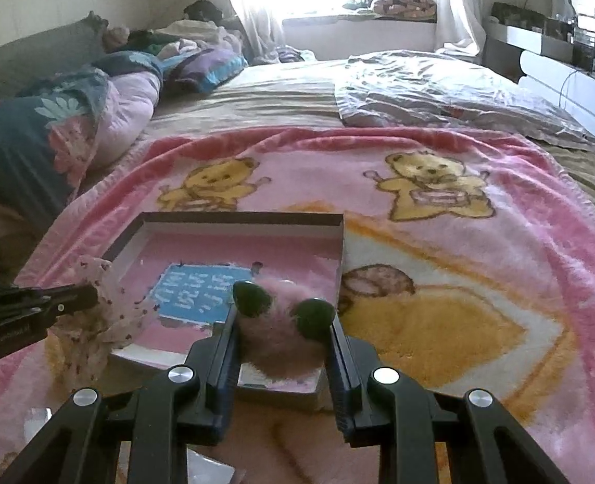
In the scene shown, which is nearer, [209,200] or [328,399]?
[328,399]

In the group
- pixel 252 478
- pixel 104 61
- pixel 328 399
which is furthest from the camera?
pixel 104 61

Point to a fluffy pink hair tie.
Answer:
(280, 331)

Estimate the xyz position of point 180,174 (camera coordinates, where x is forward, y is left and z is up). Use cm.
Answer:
(59.9, 23.2, 13.5)

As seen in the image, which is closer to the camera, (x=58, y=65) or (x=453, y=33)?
(x=58, y=65)

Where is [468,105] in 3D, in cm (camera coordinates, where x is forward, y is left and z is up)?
(70.3, -45.6, 35.6)

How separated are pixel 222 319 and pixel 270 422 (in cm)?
12.3

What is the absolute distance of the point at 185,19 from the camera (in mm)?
1997

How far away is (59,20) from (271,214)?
2.153m

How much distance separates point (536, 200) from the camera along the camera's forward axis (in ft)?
1.325

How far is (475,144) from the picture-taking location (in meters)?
0.553

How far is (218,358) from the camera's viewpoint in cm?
8.3

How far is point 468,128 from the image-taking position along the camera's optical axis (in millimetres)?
612

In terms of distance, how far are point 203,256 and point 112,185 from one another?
341 millimetres

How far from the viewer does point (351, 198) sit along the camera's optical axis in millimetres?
465

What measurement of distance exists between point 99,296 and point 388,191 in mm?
403

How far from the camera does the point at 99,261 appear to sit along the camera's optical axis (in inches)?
8.61

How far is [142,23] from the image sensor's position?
1.991 metres
